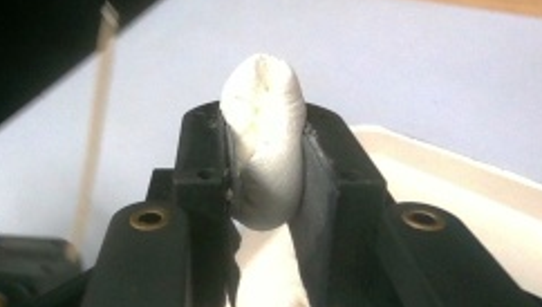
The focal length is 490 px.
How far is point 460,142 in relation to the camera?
291 millimetres

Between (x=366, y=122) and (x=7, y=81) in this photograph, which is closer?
(x=366, y=122)

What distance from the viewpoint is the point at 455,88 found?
319 millimetres

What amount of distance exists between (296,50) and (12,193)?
0.27 m

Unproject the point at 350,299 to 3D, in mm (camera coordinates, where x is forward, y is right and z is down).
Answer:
(83, 12, 23)

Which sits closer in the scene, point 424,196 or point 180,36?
point 424,196

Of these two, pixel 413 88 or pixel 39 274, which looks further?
pixel 413 88

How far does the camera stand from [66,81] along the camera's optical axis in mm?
488

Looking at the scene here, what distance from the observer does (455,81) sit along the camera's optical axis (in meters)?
0.32

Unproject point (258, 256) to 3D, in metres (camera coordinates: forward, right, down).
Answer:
(0.279, -0.008, 0.057)

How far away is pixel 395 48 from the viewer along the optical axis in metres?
0.36

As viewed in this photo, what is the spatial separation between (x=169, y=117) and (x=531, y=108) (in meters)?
0.25

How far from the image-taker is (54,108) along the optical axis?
18.01 inches

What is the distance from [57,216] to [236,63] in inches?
7.43

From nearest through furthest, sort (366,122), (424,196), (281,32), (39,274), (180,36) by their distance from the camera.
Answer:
(39,274) < (424,196) < (366,122) < (281,32) < (180,36)

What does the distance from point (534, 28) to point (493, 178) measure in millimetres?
138

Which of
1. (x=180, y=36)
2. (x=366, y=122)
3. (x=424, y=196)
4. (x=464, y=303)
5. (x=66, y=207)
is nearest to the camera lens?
(x=464, y=303)

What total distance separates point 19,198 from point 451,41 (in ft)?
1.15

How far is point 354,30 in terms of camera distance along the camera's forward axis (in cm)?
39.0

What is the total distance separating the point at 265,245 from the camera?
11.10 inches

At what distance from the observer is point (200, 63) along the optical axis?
0.43 metres

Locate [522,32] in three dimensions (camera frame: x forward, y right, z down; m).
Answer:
(0.332, 0.162, -0.079)

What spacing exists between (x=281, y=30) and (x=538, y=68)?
197mm
